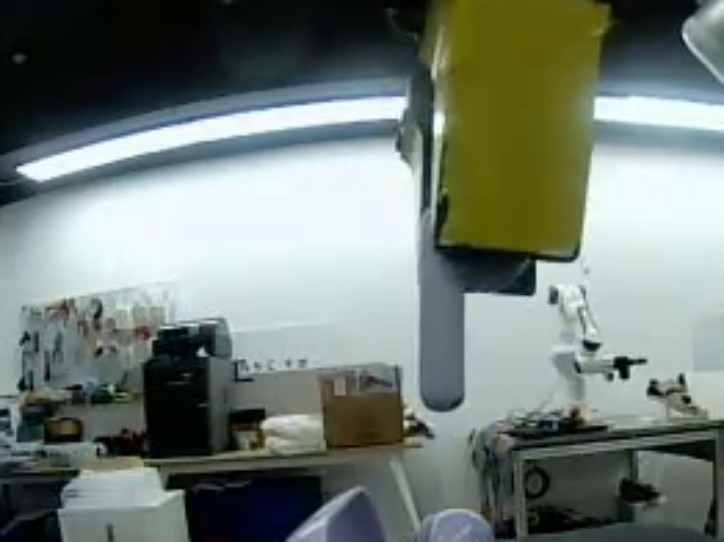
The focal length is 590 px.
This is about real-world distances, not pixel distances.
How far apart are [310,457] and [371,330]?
92.5 centimetres

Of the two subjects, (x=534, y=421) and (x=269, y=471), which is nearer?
(x=534, y=421)

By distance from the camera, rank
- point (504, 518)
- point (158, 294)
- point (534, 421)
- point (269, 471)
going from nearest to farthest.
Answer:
point (534, 421) → point (504, 518) → point (269, 471) → point (158, 294)

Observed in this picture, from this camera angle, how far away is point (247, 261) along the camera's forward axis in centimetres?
333.0

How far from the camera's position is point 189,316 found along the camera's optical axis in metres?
3.286

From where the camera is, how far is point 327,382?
2.468 metres

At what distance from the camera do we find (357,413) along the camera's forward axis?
2.448m

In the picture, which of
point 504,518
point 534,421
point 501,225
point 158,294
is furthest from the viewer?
point 158,294

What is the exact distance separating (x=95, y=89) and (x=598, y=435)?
3.302 m

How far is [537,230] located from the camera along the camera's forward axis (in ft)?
0.247

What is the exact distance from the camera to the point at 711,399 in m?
2.316

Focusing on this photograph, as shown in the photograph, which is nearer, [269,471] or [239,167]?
[269,471]

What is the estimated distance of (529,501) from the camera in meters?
2.650

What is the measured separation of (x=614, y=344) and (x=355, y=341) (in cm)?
142.6

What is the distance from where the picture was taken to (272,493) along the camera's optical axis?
261.1cm

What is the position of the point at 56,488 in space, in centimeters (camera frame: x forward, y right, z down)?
(299.1, -188.7, 115.5)

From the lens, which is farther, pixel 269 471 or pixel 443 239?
pixel 269 471

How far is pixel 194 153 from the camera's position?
355.4cm

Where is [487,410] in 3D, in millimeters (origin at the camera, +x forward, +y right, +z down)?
(2958, 659, 731)

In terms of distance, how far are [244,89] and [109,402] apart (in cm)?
191.1

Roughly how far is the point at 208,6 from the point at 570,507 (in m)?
3.520

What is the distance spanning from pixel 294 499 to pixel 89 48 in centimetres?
297.5

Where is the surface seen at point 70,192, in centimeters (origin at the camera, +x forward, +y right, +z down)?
(364.2, -199.6, -62.9)
